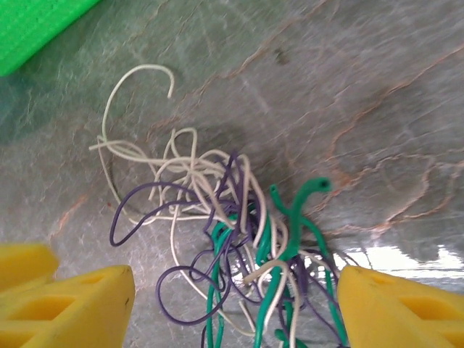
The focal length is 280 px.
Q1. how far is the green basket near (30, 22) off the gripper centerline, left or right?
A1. 11.3 cm left

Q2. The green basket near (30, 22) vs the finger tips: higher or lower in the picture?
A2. higher

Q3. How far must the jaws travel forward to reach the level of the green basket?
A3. 10.7 cm

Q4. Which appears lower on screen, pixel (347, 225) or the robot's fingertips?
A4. the robot's fingertips

